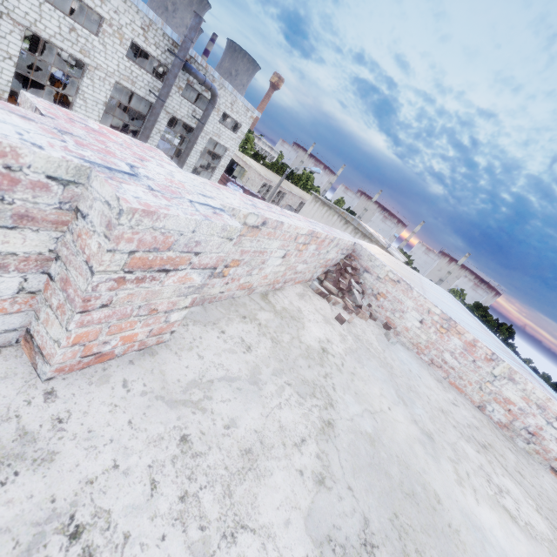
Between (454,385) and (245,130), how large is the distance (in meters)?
29.7

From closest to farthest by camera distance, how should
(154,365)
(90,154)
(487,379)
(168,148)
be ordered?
(90,154), (154,365), (487,379), (168,148)

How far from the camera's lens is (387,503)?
1622 mm

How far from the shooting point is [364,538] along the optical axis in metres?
1.35

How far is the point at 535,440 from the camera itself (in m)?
3.98

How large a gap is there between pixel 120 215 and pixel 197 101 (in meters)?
36.3

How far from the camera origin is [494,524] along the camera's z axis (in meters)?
2.11

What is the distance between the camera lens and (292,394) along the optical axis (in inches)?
73.8

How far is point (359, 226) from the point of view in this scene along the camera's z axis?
40812 millimetres

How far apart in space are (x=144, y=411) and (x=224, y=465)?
42 centimetres

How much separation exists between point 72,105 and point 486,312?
272ft

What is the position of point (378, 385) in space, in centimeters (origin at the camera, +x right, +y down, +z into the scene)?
(99, 107, 278)

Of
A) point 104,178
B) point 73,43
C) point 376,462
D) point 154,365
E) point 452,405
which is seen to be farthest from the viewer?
point 73,43

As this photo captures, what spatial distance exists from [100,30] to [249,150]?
51.0 meters

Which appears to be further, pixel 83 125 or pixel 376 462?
pixel 376 462

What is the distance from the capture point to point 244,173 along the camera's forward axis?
4991cm

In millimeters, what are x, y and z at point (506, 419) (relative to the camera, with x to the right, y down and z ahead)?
(3361, 2076, 4113)

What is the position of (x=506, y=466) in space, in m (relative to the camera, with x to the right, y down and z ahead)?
(2.58, 2.13, 3.15)

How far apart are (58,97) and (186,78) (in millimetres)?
16510

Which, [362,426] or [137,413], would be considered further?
[362,426]

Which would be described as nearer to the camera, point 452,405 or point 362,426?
point 362,426

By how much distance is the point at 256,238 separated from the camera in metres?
1.94

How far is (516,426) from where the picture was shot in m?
4.06
